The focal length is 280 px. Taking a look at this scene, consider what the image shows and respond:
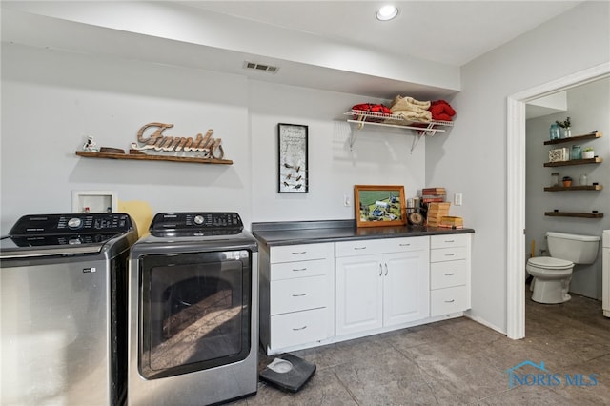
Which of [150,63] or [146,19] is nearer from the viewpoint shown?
[146,19]

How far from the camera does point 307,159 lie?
107 inches

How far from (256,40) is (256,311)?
1.92 meters

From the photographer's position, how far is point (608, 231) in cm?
278

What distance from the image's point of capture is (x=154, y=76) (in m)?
2.23

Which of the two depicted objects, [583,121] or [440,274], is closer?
[440,274]

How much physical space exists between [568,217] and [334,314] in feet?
11.2

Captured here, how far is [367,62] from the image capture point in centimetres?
241

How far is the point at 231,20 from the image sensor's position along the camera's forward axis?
79.4 inches

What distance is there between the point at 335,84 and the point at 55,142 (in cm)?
230

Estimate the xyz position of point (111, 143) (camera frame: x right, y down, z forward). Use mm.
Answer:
(-1470, -454, 2113)

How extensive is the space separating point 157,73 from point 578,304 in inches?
191

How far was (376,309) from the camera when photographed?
2348mm

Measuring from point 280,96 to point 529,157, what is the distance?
3.65m

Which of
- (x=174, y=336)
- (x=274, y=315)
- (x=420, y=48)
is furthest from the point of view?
(x=420, y=48)

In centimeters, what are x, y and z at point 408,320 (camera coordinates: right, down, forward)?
(92, 104, 246)

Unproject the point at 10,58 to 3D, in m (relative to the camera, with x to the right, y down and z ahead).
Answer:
(-2.04, -1.00, 1.92)

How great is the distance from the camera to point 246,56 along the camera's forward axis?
2.12 m

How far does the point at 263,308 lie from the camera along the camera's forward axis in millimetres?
2211

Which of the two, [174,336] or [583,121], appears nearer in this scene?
[174,336]

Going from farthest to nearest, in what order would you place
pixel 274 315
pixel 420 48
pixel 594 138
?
pixel 594 138 → pixel 420 48 → pixel 274 315

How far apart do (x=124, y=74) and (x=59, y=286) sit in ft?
5.33

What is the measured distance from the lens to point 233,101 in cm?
243
